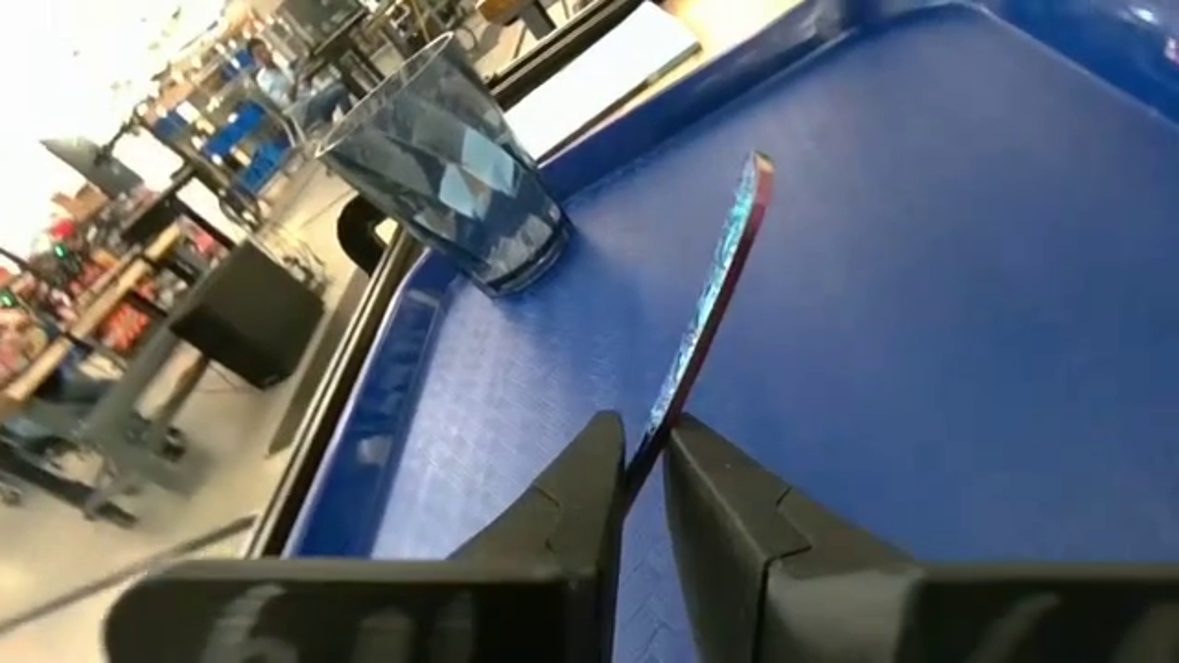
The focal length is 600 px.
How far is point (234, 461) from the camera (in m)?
2.73
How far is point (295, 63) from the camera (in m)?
4.79
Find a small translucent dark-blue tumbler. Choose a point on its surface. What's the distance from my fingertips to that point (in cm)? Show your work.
Where the fingertips would meet: pixel (648, 440), depth ≈ 11.0 cm
Small translucent dark-blue tumbler: pixel (452, 166), depth ≈ 28.3 cm
Forward = object depth − fingertip depth = 28.3 − 11.0 = 17.3 cm
Right of the fingertips ≈ -7.7 cm
Down from the fingertips ≈ -9.9 cm
Straight-line distance = √(forward² + right² + down²) = √(17.3² + (-7.7)² + (-9.9)²) = 21.4 cm
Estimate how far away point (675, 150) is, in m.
0.33
